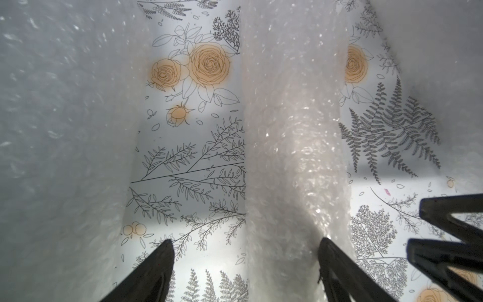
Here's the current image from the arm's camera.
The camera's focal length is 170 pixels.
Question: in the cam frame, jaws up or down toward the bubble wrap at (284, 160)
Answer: up

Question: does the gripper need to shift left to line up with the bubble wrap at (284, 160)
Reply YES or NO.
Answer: NO

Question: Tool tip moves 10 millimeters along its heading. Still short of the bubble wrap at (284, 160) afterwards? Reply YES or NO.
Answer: YES

